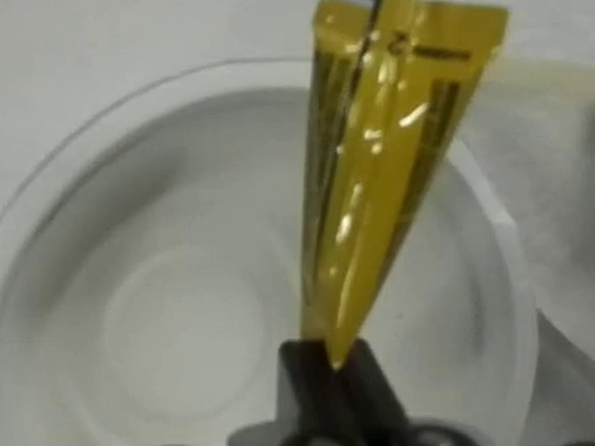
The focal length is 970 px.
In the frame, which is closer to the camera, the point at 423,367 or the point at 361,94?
the point at 361,94

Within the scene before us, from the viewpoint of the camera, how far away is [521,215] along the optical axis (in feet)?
1.08

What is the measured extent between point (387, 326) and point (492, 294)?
0.03 m

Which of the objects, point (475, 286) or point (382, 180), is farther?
point (475, 286)

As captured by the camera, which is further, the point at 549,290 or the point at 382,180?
the point at 549,290

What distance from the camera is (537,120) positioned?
0.32 meters

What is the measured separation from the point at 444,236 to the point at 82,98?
104 mm

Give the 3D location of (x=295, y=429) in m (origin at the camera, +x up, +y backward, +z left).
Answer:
(-0.029, -0.137, 0.000)

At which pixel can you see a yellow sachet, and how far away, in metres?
(394,144), 0.148 metres

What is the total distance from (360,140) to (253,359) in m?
0.15

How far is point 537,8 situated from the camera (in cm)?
31.5

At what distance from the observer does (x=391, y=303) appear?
285 mm

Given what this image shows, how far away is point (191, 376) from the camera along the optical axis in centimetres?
27.6

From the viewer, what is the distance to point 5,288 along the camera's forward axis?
0.20 meters

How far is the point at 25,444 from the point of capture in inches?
8.97

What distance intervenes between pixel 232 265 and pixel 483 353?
7.3 cm

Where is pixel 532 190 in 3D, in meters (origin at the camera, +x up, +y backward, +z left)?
(0.010, -0.329, -0.075)

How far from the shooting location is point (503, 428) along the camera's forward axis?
0.27 metres
